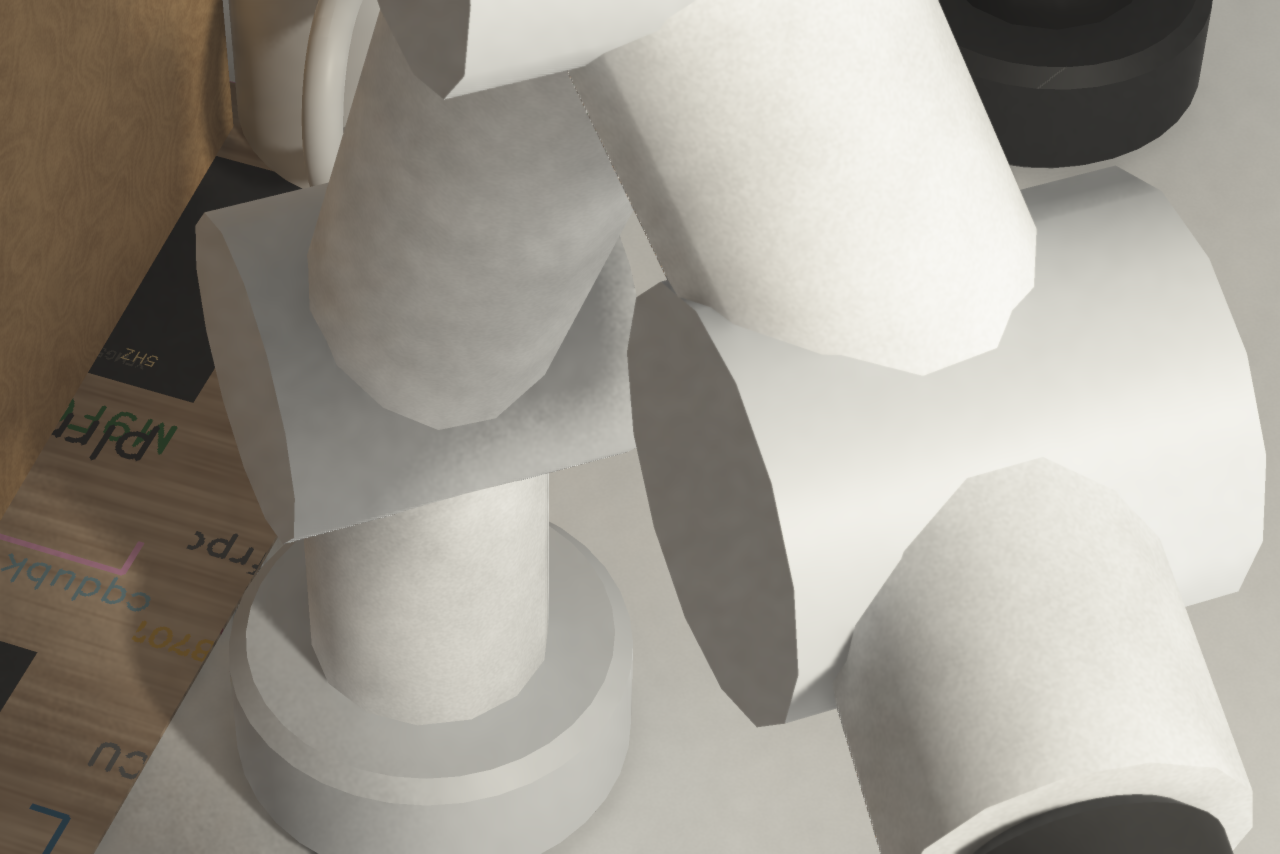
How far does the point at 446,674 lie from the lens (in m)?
0.757

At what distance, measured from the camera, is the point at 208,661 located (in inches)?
32.45

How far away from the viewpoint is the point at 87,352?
88.1 centimetres

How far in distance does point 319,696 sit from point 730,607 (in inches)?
10.27

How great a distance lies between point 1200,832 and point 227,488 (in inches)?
16.42

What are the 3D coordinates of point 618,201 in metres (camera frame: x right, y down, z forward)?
(-0.004, -0.037, 0.587)

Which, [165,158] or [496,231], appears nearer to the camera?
[496,231]

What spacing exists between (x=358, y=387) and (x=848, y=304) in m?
0.203

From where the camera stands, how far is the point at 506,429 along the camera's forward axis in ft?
2.286

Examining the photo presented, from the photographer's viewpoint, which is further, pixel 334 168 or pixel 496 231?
pixel 334 168

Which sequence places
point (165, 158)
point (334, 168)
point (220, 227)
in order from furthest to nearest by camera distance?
point (165, 158) > point (220, 227) > point (334, 168)

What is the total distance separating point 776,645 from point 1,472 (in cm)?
37.5

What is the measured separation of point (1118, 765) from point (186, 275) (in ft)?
1.556

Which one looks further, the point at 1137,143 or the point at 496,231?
the point at 1137,143

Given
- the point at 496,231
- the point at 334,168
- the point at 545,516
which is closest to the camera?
the point at 496,231

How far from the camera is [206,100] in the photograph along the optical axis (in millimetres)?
921

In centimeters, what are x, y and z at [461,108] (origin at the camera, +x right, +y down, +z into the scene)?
(-2.7, -4.8, 54.7)

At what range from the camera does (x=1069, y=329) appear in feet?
1.664

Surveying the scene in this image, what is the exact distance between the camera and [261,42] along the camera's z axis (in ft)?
2.966

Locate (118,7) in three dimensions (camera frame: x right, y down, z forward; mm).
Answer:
(-123, -99, 846)

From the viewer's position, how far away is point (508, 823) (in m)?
0.770

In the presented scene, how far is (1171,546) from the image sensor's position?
1.692 feet

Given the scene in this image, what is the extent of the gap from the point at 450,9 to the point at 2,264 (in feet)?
1.191
